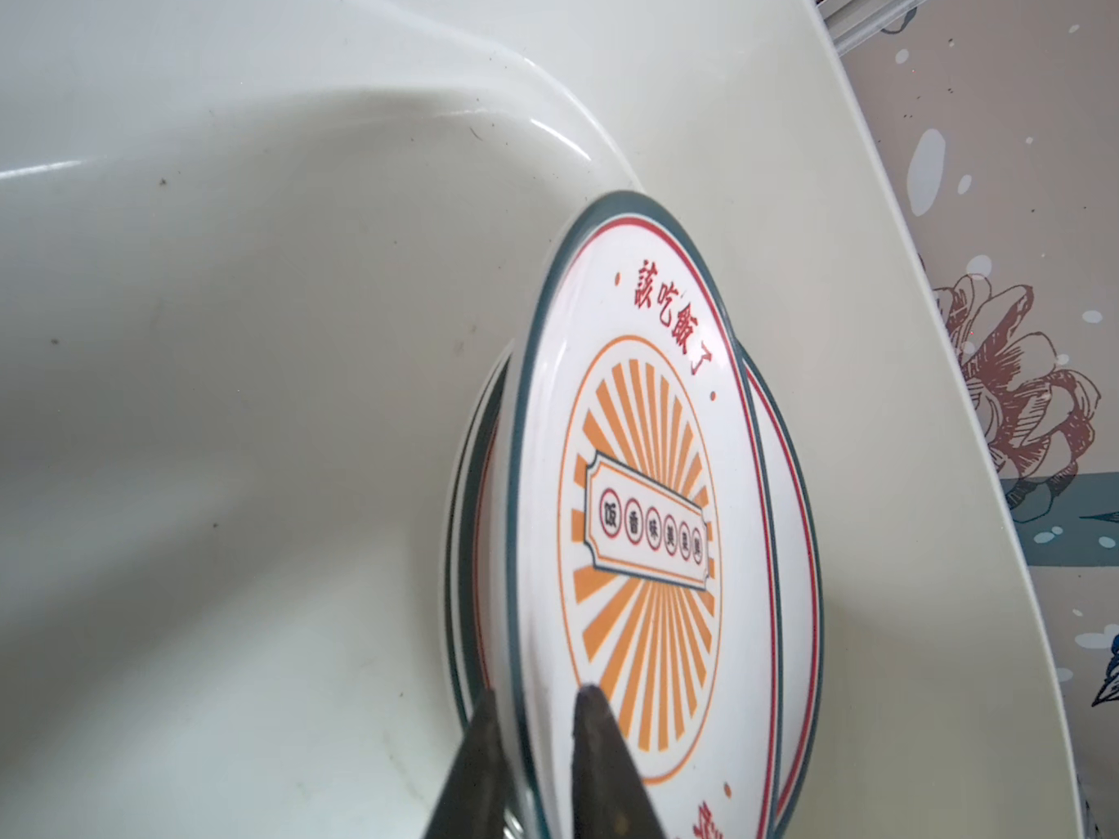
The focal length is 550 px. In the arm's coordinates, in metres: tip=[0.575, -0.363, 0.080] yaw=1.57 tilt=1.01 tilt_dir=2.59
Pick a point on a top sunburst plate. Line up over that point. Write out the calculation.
Top sunburst plate: pixel (642, 513)
Spot straight below the gripper: (392, 687)
Error right in the image: about 0.063 m
Error up in the image: about 0.041 m
Image right, in the arm's axes = (cos(yaw), sin(yaw)) = (cos(1.57), sin(1.57)) = (0.001, 1.000)
Image up, in the arm's axes = (-sin(yaw), cos(yaw)) = (-1.000, 0.001)
Move = error right * image right + error up * image up = 0.063 * (0.001, 1.000) + 0.041 * (-1.000, 0.001) = (-0.041, 0.063) m
Target = tip + move = (0.575, -0.363) + (-0.041, 0.063) = (0.534, -0.300) m
Length of the move = sqrt((-0.041)^2 + 0.063^2) = 0.075 m
Lined up before the move (within 0.02 m)? 0.075 >= 0.02, so no
